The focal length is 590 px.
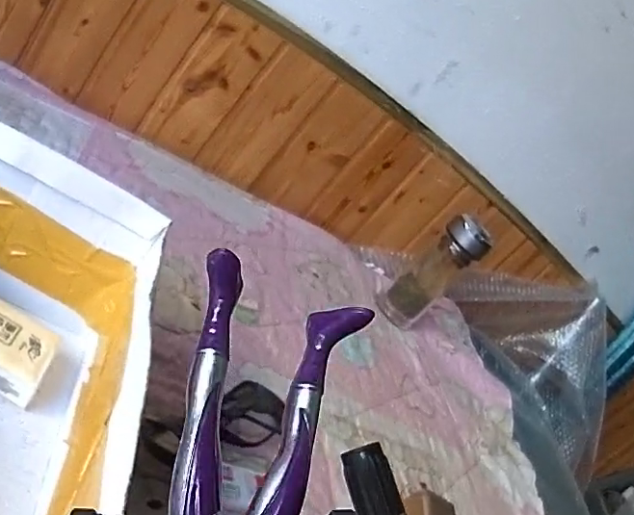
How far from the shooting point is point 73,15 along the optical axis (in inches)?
25.22

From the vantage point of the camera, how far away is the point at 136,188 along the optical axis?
2.092 feet

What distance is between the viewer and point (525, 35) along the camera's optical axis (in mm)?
791

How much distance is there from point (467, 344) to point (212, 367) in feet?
3.030

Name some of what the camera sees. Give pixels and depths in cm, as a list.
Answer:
- white cardboard box [35, 171]: 33.9 cm

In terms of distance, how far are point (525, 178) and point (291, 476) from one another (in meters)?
0.918

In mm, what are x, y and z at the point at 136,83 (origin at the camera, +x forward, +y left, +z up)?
(712, 218, 228)

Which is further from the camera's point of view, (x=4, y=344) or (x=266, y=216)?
(x=266, y=216)

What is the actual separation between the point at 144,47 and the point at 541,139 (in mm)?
605

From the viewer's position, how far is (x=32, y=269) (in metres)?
0.374

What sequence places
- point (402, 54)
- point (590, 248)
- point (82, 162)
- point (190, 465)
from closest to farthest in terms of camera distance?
point (190, 465) → point (82, 162) → point (402, 54) → point (590, 248)

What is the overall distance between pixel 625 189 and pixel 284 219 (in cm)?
64.4

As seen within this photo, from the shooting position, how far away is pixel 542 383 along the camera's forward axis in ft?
3.702

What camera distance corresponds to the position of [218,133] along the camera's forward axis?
78.3cm

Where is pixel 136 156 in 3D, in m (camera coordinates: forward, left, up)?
(0.693, 0.213, 0.127)

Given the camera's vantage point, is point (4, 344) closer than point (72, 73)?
Yes

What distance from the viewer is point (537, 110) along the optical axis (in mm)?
867

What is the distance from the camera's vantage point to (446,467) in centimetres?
64.6
